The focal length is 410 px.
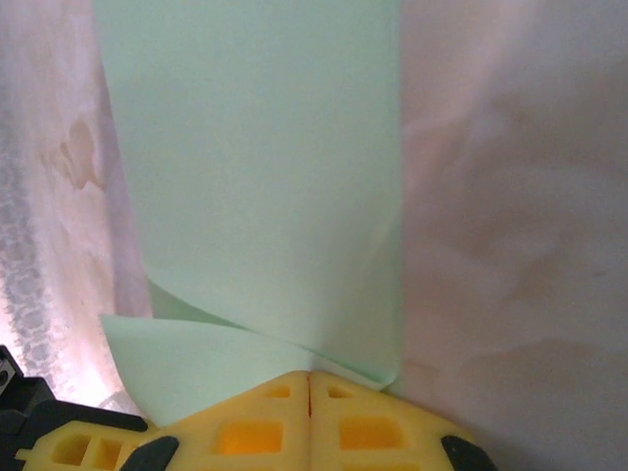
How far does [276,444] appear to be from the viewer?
7.0 centimetres

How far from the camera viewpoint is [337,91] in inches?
2.81

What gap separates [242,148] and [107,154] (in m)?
0.078

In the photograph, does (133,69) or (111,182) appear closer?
(133,69)

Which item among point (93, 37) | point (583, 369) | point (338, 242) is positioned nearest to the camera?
point (583, 369)

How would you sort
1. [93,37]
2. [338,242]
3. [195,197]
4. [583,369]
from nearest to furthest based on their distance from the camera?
[583,369], [338,242], [195,197], [93,37]

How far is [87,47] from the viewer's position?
13.6cm

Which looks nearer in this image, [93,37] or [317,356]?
[317,356]

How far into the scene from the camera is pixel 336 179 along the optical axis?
0.250 feet

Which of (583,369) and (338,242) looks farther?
(338,242)

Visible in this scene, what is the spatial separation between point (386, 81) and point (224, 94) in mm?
43

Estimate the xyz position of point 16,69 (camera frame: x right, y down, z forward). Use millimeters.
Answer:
(-145, -81, 197)

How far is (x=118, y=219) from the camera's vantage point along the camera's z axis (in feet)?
0.498

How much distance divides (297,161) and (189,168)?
0.041 meters

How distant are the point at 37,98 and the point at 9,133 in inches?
2.79

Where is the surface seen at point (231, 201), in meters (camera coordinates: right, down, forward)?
(-0.020, -0.008, 0.100)

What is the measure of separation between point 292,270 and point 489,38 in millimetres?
56

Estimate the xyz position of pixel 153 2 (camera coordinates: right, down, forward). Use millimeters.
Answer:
(-41, -59, 103)

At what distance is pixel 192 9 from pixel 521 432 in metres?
0.106

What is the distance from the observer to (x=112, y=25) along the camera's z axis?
0.120 metres

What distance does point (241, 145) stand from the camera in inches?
3.65

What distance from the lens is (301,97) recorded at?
7.7cm

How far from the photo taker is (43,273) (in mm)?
257
